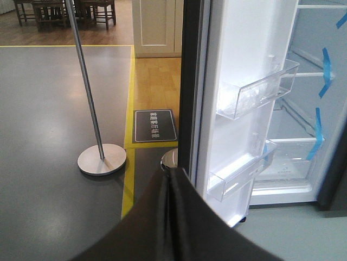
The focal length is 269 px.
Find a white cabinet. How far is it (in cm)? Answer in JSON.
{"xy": [157, 27], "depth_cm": 324.8}
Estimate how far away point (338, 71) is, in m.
1.076
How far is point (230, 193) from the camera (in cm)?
80.4
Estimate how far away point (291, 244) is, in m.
1.127
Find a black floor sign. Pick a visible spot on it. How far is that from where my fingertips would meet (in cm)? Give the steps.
Where the fingertips would meet: pixel (168, 187), depth ≈ 12.0 cm
Black floor sign: pixel (155, 126), depth ≈ 195.6 cm
Ahead = object depth − fingertip depth = 195.6 − 12.0 = 183.6 cm
Right of the fingertips ≈ -9.2 cm
Down from the fingertips ≈ 2.0 cm
Straight-line distance = √(ahead² + right² + down²) = √(183.6² + (-9.2)² + 2.0²) = 183.8 cm
